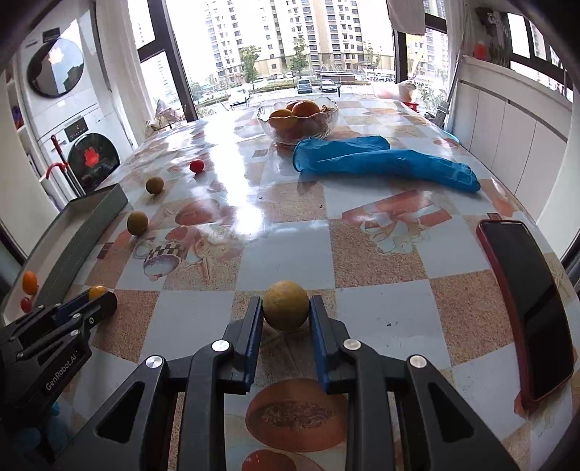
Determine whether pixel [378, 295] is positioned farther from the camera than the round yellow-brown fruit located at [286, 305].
yes

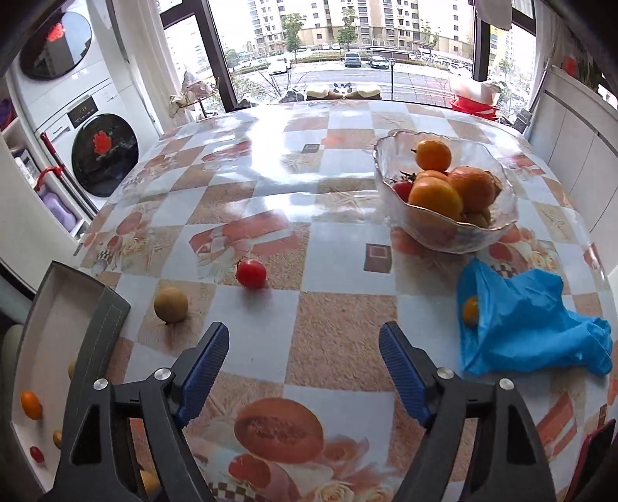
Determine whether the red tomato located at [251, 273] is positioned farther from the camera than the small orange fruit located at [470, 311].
yes

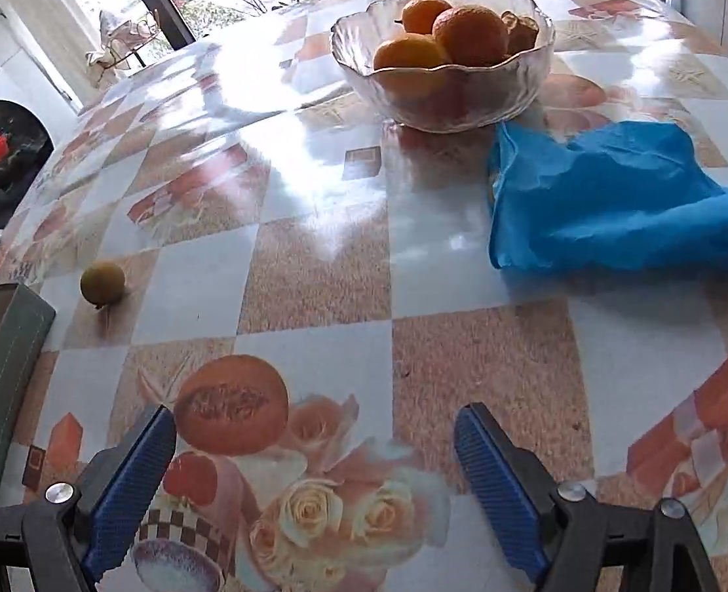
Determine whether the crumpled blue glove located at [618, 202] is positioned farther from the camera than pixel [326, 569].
yes

